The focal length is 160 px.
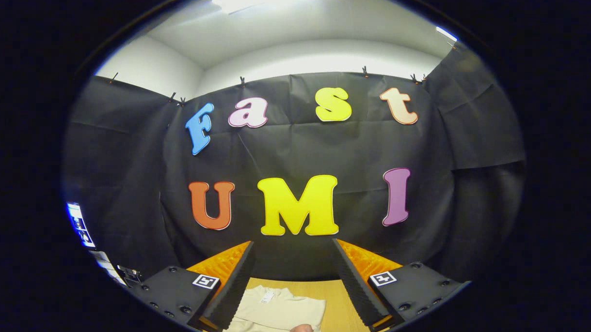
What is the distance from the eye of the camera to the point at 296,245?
0.634 m

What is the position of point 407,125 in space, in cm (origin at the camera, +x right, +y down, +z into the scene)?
(59.6, -25.6, 63.8)

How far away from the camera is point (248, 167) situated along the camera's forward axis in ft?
2.356

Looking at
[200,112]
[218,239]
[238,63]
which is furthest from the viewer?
[238,63]

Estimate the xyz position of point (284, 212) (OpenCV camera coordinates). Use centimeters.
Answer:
(-5.0, 23.5, 66.2)

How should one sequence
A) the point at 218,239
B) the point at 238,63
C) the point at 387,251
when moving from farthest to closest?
the point at 238,63 > the point at 218,239 > the point at 387,251

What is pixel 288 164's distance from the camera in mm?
700

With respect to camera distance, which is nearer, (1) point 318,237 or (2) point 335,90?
(1) point 318,237

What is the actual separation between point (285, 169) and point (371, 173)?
1.285 ft

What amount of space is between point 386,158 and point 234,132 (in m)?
0.777

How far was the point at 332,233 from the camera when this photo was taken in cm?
62.2

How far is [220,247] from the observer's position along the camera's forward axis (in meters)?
0.663

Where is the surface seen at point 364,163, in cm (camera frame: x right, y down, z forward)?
(31.4, -1.6, 65.6)

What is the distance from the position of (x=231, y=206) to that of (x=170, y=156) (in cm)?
58.6

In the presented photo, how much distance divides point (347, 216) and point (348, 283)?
601mm

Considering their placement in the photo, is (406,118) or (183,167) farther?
(183,167)

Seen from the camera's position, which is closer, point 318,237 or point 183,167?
point 318,237

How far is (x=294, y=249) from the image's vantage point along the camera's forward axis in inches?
24.87

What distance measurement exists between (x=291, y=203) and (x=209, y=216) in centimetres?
46.2

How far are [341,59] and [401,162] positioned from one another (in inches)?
36.64

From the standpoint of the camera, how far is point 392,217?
591 mm

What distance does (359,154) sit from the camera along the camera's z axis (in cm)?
66.8

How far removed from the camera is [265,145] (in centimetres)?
73.0
